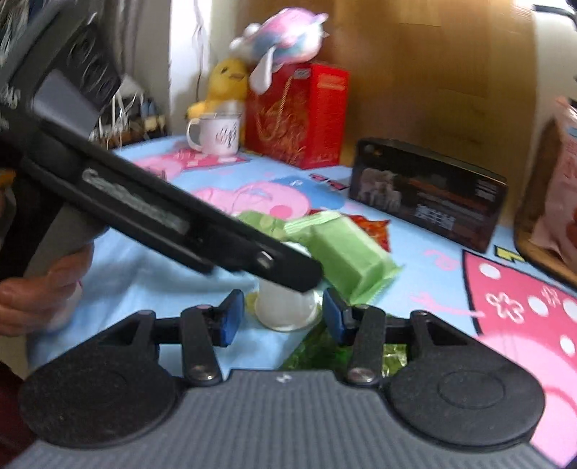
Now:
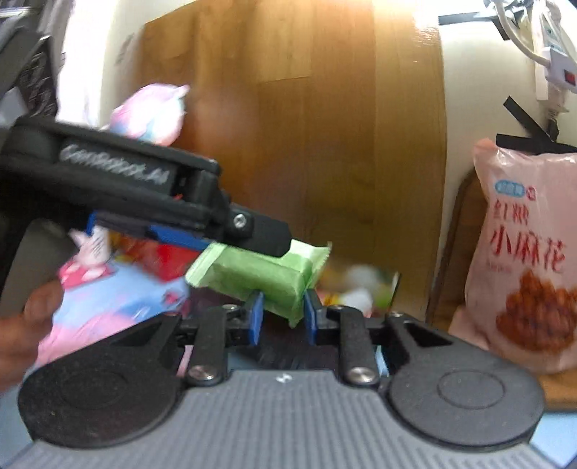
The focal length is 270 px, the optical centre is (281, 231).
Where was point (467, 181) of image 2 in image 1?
[550, 124]
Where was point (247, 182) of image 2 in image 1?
[382, 97]
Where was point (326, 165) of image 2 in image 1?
[451, 92]
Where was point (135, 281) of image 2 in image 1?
[274, 166]
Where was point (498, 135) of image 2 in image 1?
[570, 99]
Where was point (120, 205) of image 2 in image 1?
on the gripper
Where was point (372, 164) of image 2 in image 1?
[485, 98]
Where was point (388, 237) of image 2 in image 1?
[491, 156]
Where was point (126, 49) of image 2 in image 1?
out of view
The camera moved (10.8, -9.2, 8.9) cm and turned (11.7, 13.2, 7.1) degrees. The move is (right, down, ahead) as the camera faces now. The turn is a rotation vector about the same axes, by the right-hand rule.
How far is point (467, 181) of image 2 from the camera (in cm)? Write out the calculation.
Same point in image 1: (550, 124)
Lens distortion: too large to triangulate
Depth by eye ≈ 27.0 cm
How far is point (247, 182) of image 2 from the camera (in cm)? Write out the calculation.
Same point in image 1: (382, 97)
Lens distortion: too large to triangulate
Depth by eye ≈ 42.2 cm
